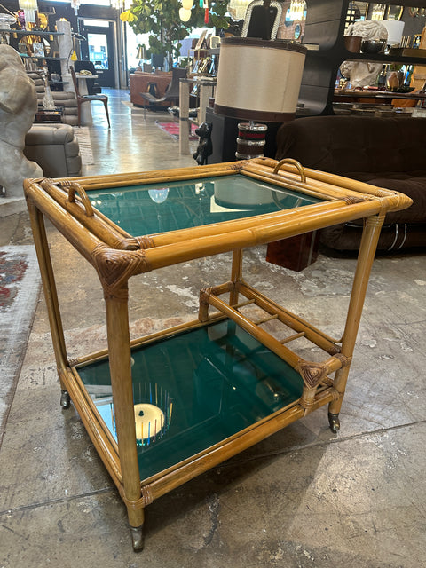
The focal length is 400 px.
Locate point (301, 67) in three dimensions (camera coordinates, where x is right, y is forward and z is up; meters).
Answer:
(0.38, 1.75, 0.95)

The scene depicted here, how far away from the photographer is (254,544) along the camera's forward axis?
105 cm

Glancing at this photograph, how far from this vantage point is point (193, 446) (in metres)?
1.16

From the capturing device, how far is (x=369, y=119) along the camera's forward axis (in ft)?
10.2

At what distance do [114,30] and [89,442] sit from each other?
18.3 m

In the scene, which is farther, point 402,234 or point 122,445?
point 402,234

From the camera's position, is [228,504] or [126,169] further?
[126,169]

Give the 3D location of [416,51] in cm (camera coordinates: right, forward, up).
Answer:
(174, 342, 199)

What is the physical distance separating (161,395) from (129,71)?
18.2 meters

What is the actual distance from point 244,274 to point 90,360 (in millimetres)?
1291

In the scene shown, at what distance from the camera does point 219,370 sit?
146 centimetres

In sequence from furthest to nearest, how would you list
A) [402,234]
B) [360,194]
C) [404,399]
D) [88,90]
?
[88,90]
[402,234]
[404,399]
[360,194]

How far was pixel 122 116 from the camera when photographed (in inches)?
359

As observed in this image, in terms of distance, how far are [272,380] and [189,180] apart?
29.4 inches

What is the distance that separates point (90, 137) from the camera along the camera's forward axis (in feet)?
21.5

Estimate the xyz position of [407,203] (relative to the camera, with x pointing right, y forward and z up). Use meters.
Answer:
(0.57, 1.17, 0.23)

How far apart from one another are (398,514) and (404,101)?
4.61 meters

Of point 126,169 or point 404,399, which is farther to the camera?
point 126,169

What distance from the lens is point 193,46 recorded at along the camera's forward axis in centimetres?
921

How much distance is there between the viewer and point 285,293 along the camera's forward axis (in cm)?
231

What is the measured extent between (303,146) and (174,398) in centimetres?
216

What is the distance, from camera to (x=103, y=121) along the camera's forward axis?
8430 mm

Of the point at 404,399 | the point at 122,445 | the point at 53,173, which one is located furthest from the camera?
the point at 53,173
